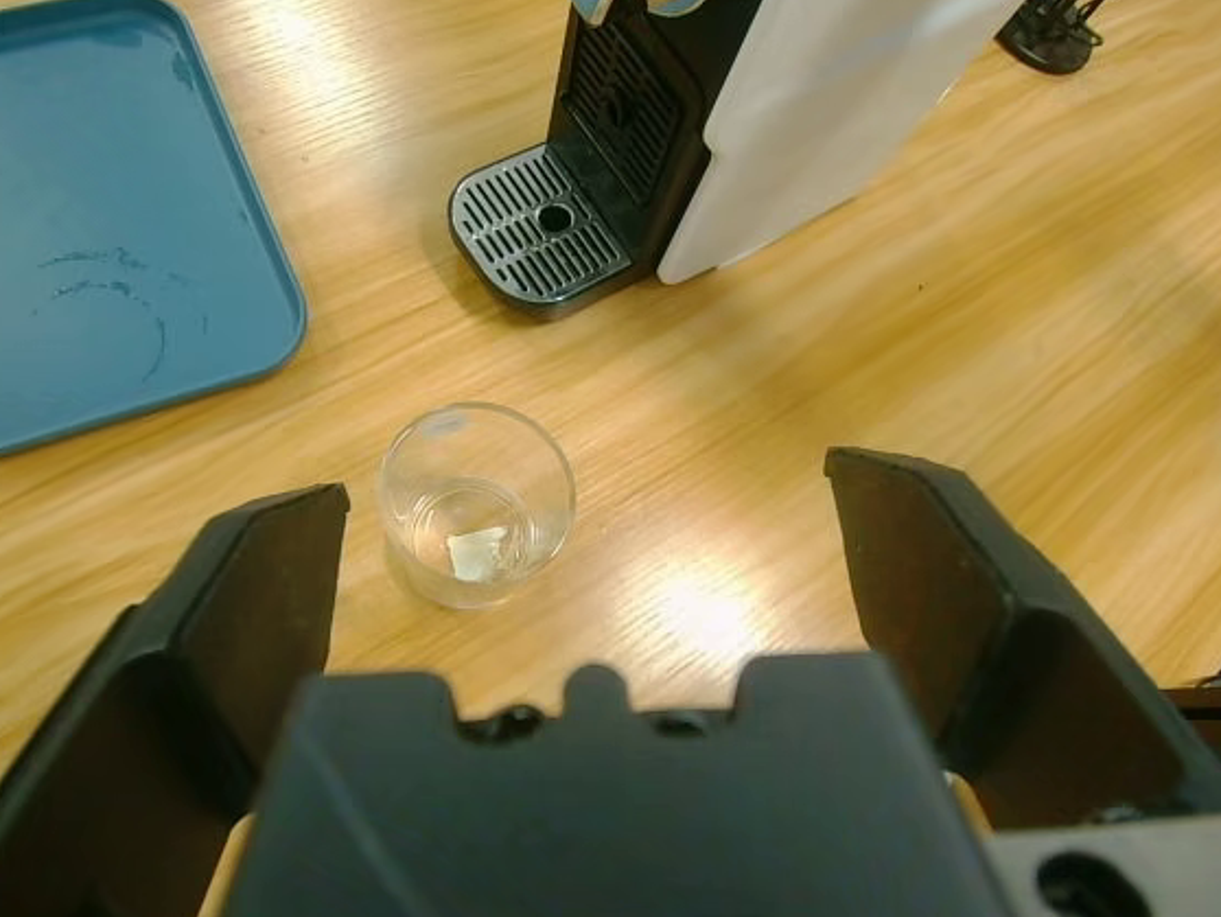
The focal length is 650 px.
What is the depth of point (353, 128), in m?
0.36
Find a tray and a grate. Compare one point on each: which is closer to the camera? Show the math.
Tray: at (77, 263), depth ≈ 30.5 cm
Grate: at (526, 224), depth ≈ 33.7 cm
Compare the depths: 30.5 < 33.7
Closer: tray
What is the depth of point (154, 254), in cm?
31.4
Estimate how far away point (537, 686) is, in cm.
30.6
